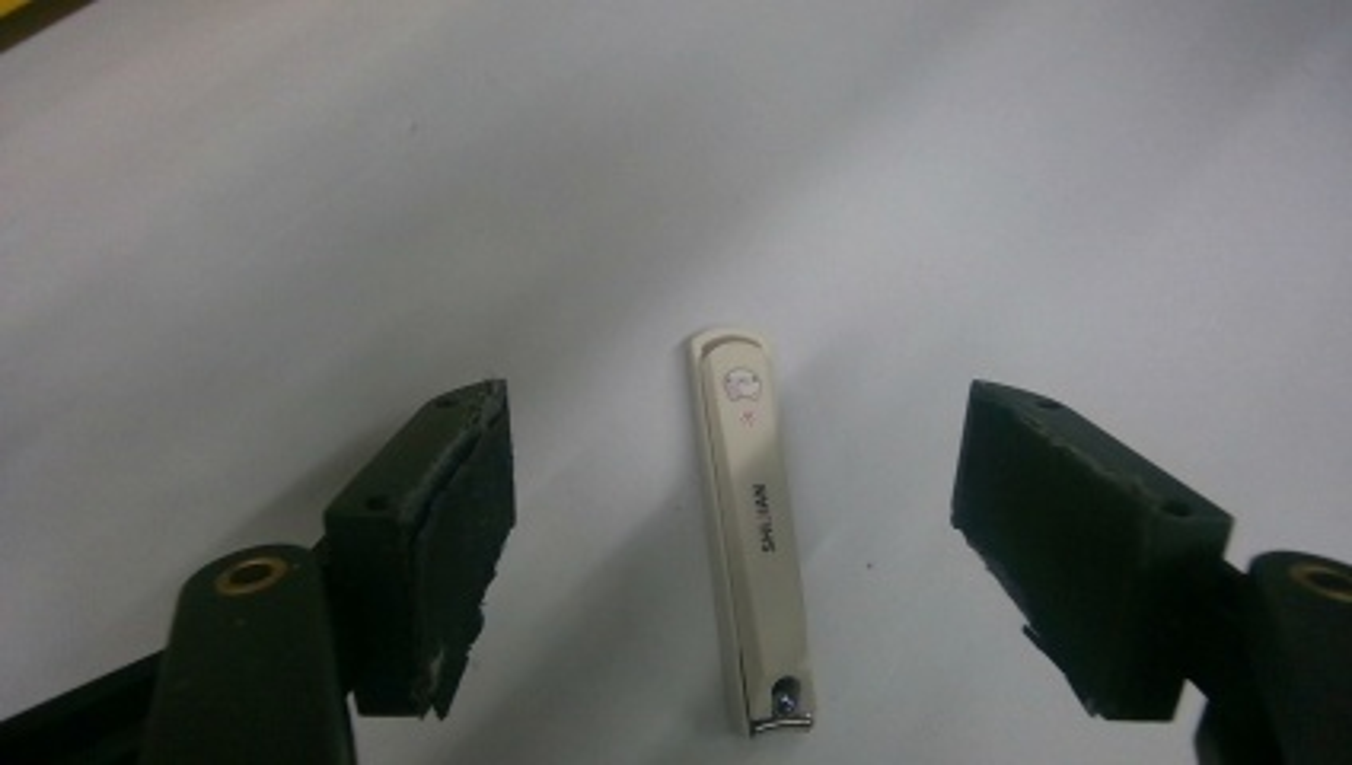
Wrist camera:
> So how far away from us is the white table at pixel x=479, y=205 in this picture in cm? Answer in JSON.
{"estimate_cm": 14.2}
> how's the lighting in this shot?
it's fairly dim, with soft shadows across the white surface.
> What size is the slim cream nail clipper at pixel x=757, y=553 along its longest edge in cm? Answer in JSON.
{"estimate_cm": 7.1}
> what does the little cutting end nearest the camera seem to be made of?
it looks like shiny metal.
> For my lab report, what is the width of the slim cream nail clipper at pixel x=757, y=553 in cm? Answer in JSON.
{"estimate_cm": 1.6}
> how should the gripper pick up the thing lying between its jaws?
close gently on its long sides, near the middle
